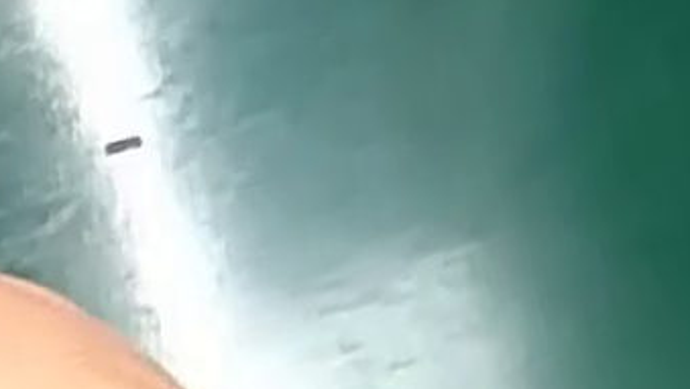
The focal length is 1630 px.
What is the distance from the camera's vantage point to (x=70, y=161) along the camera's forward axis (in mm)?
290

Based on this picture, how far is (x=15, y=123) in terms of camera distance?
0.303 m

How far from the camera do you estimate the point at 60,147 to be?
0.964ft

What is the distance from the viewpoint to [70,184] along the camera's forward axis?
0.285m

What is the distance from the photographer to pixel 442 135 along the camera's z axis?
77.3cm
